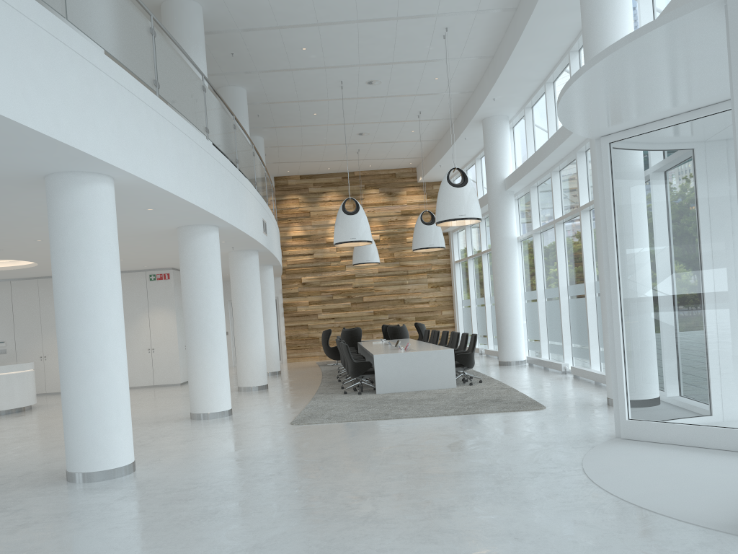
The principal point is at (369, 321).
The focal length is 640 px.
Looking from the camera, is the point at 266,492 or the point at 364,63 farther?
the point at 364,63

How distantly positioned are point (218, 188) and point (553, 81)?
25.5ft

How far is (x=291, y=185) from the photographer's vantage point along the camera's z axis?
23.0 m

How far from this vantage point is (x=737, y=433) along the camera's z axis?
5.72 metres

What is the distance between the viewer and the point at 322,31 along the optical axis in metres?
11.7

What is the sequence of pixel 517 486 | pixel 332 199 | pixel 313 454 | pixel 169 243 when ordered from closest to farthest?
1. pixel 517 486
2. pixel 313 454
3. pixel 169 243
4. pixel 332 199

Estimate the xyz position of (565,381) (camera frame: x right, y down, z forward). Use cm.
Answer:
(360, 111, 1173)

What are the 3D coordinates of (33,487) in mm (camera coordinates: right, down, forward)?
(-3311, 1644, 6309)

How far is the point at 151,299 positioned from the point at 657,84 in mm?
14227

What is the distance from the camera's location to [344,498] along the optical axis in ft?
17.0

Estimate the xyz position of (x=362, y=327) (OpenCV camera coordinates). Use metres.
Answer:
(-0.22, 0.21, 23.11)

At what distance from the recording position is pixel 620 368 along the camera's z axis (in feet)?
21.5

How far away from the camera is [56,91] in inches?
211

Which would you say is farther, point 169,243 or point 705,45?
point 169,243

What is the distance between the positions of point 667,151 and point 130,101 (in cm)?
543

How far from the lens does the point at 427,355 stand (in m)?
11.9

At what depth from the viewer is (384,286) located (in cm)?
2310

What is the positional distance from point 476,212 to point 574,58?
3390 millimetres

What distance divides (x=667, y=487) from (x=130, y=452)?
508cm

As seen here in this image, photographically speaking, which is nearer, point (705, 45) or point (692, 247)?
point (705, 45)

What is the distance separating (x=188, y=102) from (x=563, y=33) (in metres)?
6.71

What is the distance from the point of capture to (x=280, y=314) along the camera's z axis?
75.6 ft

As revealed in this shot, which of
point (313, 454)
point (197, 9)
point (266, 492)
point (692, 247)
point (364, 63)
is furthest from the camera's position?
point (364, 63)
